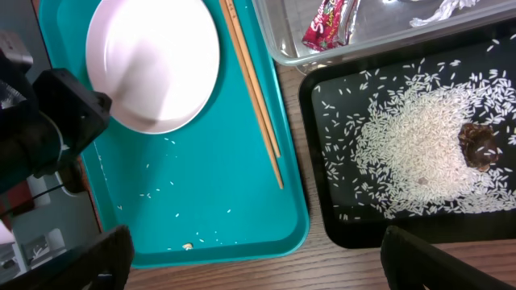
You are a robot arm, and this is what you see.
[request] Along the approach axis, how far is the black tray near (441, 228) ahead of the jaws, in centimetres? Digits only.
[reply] 13.8
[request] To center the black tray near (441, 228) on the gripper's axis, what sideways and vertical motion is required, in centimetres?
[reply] right: 19.1 / down: 12.0
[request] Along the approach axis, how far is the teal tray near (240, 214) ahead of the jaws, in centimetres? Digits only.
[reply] 19.6
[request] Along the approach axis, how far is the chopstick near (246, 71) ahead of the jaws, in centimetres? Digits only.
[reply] 23.8
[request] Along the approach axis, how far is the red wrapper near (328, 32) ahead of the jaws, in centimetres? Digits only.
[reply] 21.2
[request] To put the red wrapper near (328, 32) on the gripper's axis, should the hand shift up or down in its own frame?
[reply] up
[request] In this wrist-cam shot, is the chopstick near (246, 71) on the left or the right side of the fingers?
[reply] left
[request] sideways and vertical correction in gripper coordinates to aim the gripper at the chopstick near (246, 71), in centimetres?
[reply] left: 1.2 / up: 2.2
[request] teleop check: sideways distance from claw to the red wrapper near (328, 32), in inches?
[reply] right: 2.8
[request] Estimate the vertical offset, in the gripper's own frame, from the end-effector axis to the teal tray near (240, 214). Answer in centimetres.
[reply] down: 15.0
